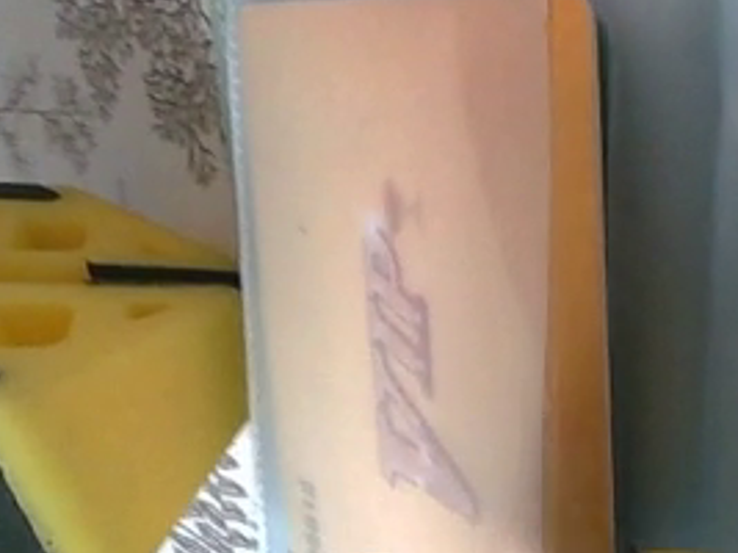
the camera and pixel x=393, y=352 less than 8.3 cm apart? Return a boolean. false
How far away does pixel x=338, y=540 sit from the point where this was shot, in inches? 5.1
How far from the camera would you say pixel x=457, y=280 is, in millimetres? 102
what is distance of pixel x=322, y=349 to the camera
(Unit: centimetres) 12.4
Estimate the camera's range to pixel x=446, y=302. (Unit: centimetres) 10.4
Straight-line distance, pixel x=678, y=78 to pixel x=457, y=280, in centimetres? 2.8
